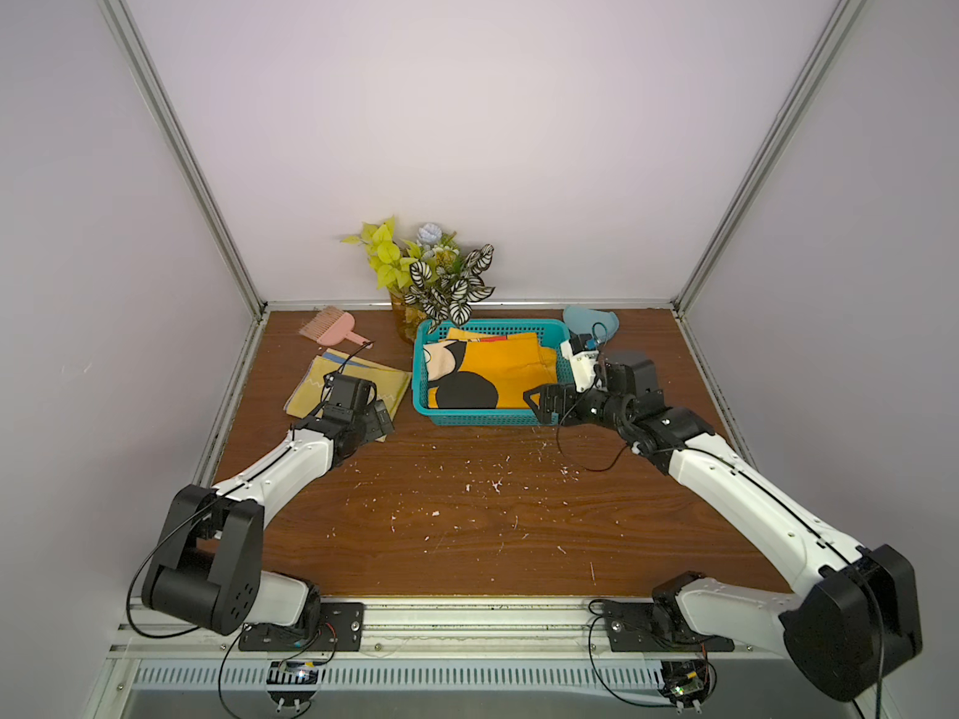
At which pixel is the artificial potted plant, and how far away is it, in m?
(434, 278), 0.936 m
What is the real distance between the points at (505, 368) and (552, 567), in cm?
41.3
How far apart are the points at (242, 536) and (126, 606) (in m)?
0.12
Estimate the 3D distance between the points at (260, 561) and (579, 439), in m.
0.70
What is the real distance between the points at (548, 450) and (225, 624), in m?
0.69
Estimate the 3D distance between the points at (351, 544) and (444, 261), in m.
0.59
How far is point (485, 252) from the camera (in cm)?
99.2
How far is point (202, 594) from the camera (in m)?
0.43
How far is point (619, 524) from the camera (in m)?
0.86
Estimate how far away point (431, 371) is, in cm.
101.2
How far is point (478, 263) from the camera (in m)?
1.00
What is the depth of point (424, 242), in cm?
99.5
